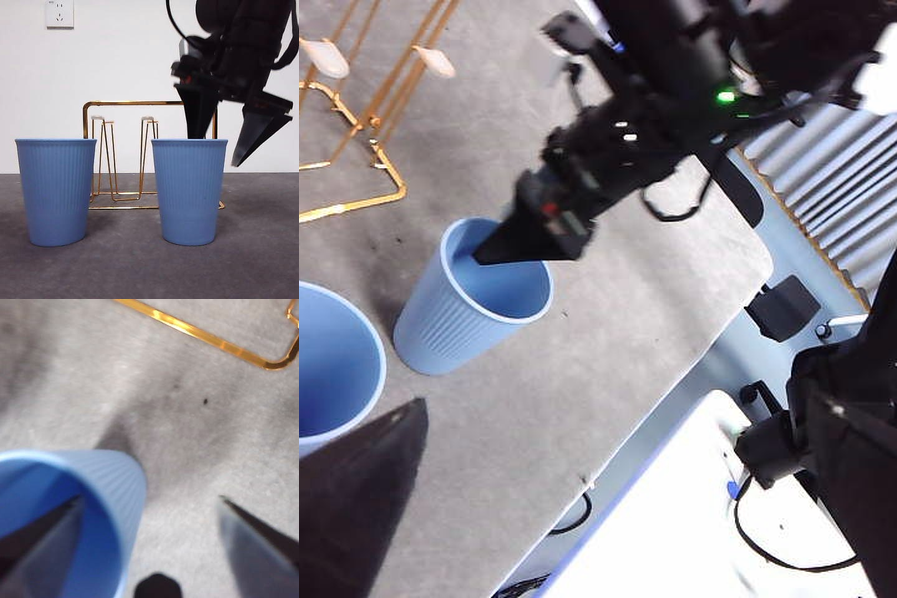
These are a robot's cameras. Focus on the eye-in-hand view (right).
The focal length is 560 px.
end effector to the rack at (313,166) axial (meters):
0.351
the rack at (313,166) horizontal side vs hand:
left
